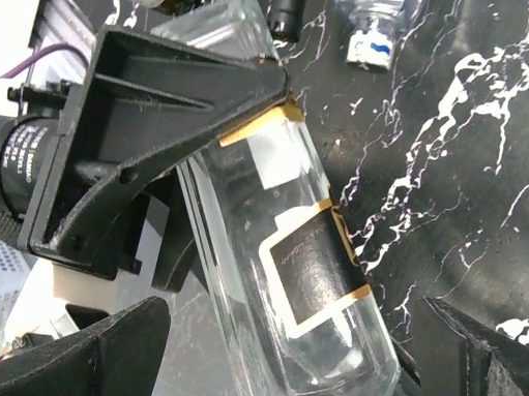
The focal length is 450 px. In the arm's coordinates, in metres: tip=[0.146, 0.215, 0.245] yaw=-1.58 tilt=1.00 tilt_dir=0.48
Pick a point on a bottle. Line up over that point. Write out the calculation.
Bottle: pixel (312, 354)
Going straight down, the gripper lands at: (352, 293)
Offset right in the picture ~ -0.014 m
Offset up in the picture ~ -0.025 m
Picture right, in the arm's axes = (cos(yaw), sin(yaw)) = (cos(-1.58), sin(-1.58)) = (-0.009, -1.000)
Picture up, in the arm's axes = (-sin(yaw), cos(yaw)) = (1.000, -0.009)
Move = offset right * picture right + offset up * picture up = -0.014 * (-0.009, -1.000) + (-0.025) * (1.000, -0.009) = (-0.025, 0.014) m
Goal = tip + move = (0.146, 0.215) + (-0.025, 0.014) = (0.121, 0.229) m
Length of the move = sqrt((-0.025)**2 + 0.014**2) = 0.029 m
Lined up already (within 0.02 m)? 0.029 >= 0.02, so no
